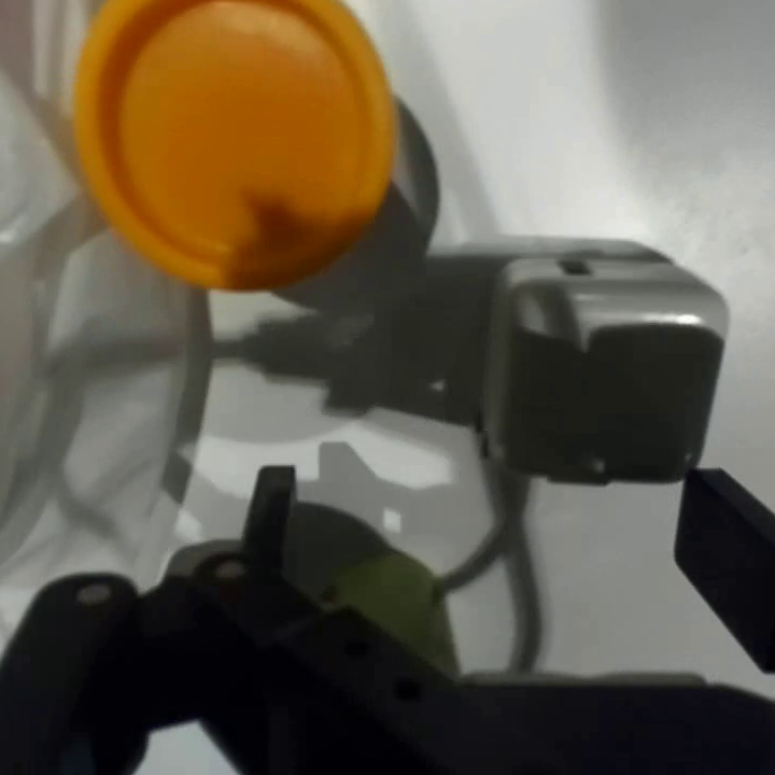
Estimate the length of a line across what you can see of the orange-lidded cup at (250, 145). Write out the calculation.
True size ~ 5.0 cm
Edge pixels: (75, 145), (395, 145)
Apparent size = 395 - 75 = 320 px
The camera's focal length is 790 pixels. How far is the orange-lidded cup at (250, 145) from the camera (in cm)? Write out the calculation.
Distance = focal length * true size / apparent size = 790 * 5.0 / 320 = 12.3 cm
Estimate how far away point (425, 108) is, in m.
0.175
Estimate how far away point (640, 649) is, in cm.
22.8
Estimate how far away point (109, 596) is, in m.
0.108
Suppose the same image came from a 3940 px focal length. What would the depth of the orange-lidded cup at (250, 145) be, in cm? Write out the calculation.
Distance = focal length * true size / apparent size = 3940 * 5.0 / 320 = 61.6 cm
